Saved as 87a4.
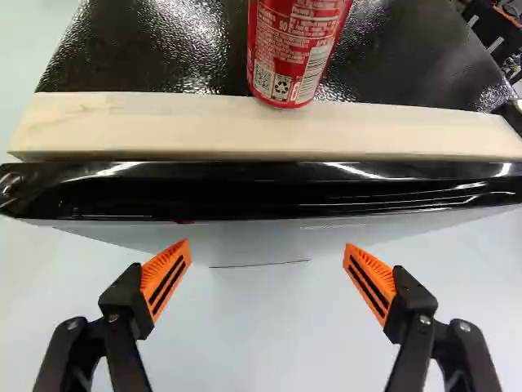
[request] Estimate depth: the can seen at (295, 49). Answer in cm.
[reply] 11.8 cm
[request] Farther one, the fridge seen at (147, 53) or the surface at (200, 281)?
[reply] the surface at (200, 281)
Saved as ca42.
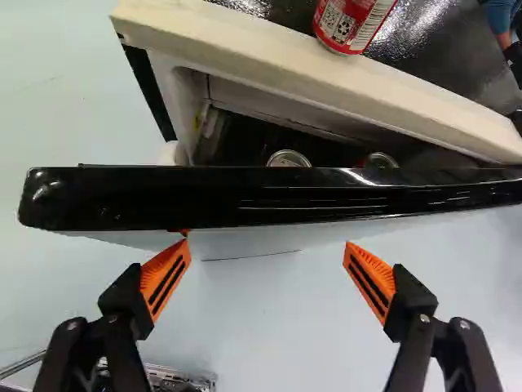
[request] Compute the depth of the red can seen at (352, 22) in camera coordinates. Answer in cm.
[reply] 15.7 cm
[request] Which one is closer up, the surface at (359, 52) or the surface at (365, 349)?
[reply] the surface at (359, 52)
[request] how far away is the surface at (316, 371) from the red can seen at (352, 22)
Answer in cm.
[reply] 105.3 cm
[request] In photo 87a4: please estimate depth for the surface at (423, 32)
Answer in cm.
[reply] 23.7 cm
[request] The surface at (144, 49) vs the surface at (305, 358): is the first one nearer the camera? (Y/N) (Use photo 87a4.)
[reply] Y
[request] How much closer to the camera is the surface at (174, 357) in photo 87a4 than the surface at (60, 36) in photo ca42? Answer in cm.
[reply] 28.5 cm
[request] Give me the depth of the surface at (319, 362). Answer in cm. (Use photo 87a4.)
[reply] 76.4 cm
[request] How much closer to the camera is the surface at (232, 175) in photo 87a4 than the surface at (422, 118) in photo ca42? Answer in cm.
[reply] 4.7 cm
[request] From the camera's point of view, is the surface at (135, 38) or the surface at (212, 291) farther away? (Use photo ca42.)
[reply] the surface at (212, 291)
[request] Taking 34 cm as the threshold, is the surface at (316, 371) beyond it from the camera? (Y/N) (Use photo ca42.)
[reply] Y
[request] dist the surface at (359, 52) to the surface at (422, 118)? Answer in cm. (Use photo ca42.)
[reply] 8.7 cm
